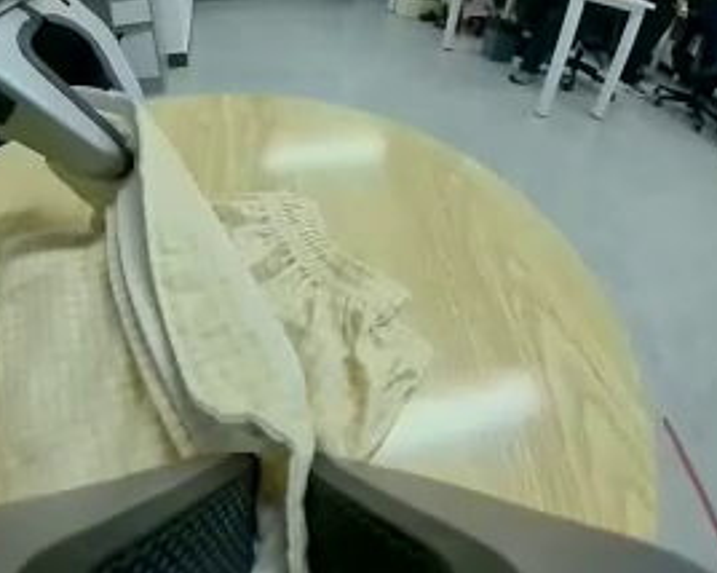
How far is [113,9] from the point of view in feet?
4.980

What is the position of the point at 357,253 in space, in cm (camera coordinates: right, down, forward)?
(-0.1, -2.3, 27.4)

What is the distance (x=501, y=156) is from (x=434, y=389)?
1886mm

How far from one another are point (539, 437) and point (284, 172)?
263 mm

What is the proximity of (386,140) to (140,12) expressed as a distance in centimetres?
208.1

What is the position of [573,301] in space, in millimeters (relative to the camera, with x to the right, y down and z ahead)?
(151, 11, 274)

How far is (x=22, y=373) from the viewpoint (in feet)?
0.550

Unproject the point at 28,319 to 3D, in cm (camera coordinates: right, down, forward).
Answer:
(-18.1, 2.2, 17.8)

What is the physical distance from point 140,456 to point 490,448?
171 mm

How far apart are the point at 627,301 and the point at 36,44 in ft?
5.452

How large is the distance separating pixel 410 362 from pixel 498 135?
6.817 ft

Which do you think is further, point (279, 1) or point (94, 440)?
point (279, 1)

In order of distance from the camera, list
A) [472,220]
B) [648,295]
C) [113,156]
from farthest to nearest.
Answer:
[648,295], [472,220], [113,156]

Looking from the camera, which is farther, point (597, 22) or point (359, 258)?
point (597, 22)

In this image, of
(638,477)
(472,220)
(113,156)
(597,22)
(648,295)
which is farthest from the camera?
(597,22)

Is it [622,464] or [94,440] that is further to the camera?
[622,464]

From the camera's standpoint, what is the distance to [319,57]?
8.186ft

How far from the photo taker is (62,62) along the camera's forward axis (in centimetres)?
16.5

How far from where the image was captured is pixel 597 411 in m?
0.224

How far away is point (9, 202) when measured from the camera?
10.27 inches

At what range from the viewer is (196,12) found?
3116 millimetres

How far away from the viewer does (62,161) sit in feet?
0.470

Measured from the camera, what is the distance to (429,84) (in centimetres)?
234.0
